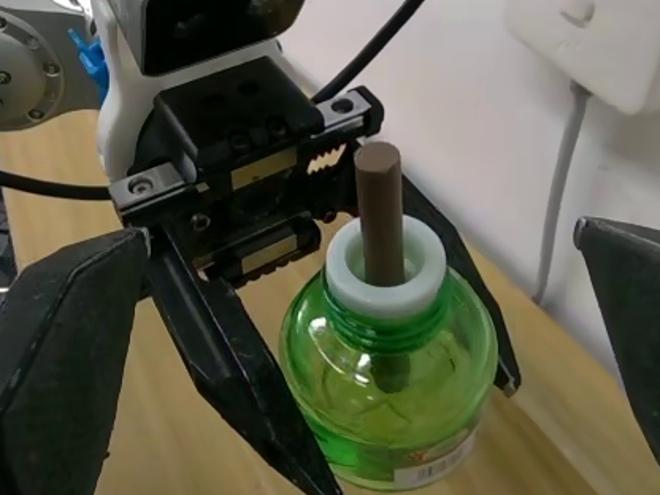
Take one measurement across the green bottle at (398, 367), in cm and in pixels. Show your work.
Real span ≈ 6.2 cm
Opposite edges: (332, 242), (451, 467)
Span in pixels = √((451 - 332)² + (467 - 242)²) = 255 px
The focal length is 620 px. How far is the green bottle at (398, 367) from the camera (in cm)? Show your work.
Distance = focal length · real span / span in pixels = 620 · 6.2 / 255 = 15.1 cm
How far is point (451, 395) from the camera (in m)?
0.139
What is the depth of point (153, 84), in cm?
16.3
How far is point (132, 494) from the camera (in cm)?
32.4
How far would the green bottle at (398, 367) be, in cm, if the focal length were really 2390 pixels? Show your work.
Distance = focal length · real span / span in pixels = 2390 · 6.2 / 255 = 58.1 cm
